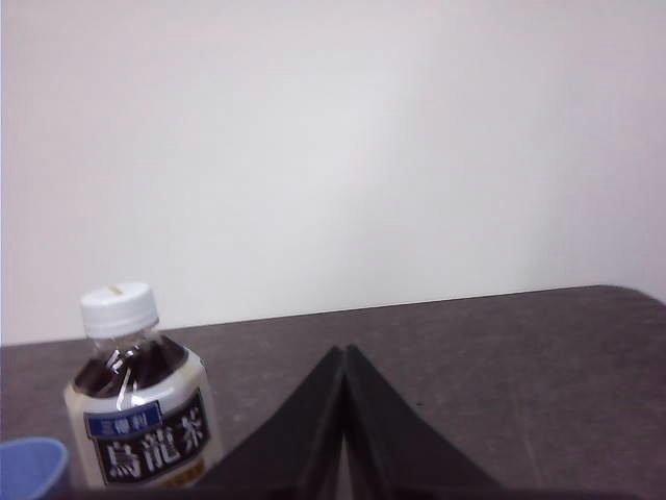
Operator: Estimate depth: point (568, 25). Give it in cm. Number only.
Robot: 65.2
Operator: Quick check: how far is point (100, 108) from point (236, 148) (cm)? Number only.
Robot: 19.7
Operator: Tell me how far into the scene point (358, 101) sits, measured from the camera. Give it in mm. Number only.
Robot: 672
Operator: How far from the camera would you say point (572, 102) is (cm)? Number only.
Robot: 68.0
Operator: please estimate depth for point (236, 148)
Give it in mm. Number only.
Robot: 686
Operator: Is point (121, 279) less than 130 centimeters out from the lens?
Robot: Yes
